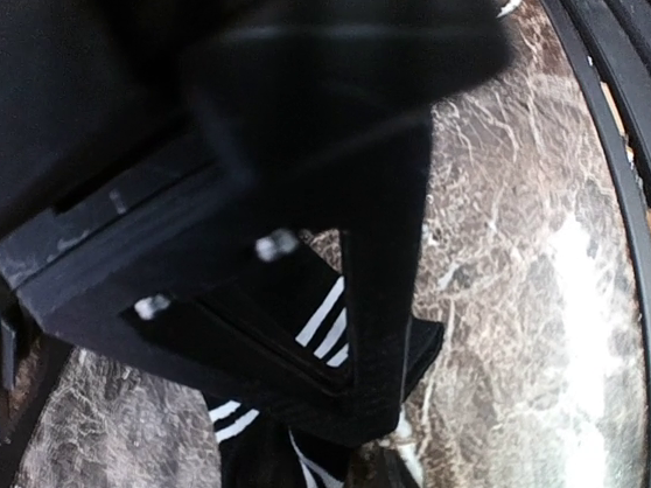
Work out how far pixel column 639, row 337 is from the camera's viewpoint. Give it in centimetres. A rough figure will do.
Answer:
Depth: 10 cm.
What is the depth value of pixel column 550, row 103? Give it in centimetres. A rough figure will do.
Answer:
Around 15 cm.
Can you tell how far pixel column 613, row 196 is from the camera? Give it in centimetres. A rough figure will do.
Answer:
12 cm from the camera.
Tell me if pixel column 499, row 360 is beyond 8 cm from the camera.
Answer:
Yes.
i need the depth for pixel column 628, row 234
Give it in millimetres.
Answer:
Around 117 mm.
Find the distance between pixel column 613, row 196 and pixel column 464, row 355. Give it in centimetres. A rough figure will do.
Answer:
Estimated: 8 cm.
